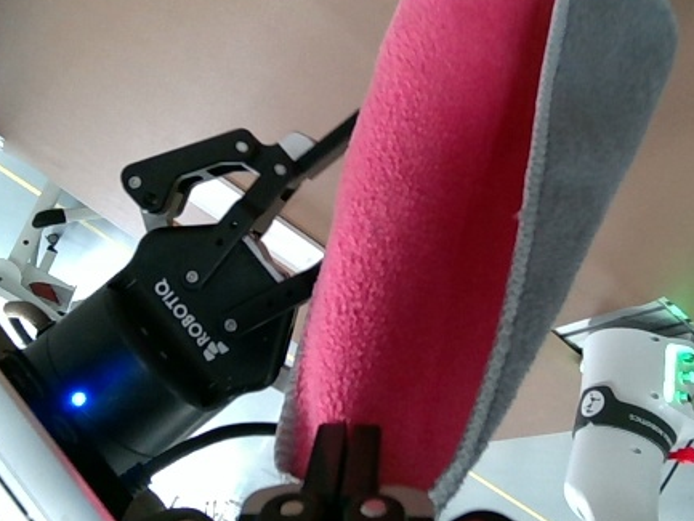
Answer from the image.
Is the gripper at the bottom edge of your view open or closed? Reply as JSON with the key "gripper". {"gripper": "closed"}
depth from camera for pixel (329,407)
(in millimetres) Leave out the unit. 168
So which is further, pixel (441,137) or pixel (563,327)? pixel (563,327)
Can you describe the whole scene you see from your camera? A pink, fuzzy cloth with a grey side and edging fills the middle of my view, running from the top down to the gripper fingers at the bottom. To the left is a black Robotiq gripper with a glowing blue light, and to the right is a white piece of robotic equipment with a black band and green lights. Behind them are a tan surface and a pale grey floor with yellow lines.
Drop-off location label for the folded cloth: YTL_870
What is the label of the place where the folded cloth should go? YTL_870
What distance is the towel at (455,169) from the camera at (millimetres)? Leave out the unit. 181
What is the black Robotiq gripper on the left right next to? The pink and grey cloth
